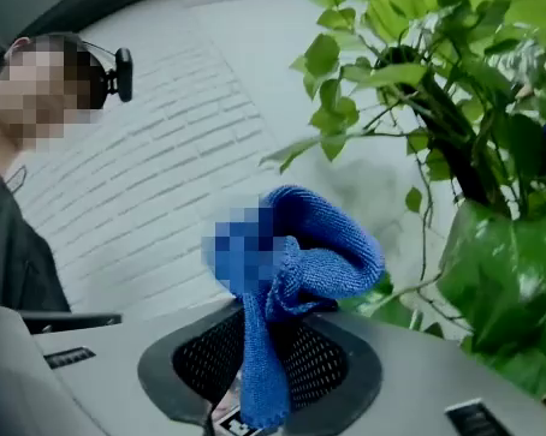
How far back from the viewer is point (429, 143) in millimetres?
340

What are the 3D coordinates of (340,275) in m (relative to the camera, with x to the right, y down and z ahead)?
(0.033, 0.028, 0.084)

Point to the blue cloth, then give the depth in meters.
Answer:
(289,252), 0.091 meters

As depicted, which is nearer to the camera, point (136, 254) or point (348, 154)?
point (136, 254)

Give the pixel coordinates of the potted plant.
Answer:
(504,260)

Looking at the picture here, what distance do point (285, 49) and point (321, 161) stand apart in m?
0.641

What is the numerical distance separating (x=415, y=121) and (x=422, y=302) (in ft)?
2.600

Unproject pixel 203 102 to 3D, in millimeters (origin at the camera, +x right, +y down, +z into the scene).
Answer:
(-257, -430, 576)

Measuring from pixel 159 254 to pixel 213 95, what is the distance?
0.596m

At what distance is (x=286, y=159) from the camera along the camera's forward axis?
299mm

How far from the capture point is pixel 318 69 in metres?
0.295

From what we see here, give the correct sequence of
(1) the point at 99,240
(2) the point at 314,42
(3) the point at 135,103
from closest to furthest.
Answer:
(2) the point at 314,42 → (1) the point at 99,240 → (3) the point at 135,103

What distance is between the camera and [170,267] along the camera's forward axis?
471 mm

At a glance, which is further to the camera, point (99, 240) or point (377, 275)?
point (99, 240)

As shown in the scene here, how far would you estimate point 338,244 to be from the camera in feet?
0.300

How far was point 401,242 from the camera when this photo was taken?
0.583 m

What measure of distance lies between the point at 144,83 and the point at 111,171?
42.9cm

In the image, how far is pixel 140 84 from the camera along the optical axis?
55.9 cm

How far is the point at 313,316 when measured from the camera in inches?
3.22
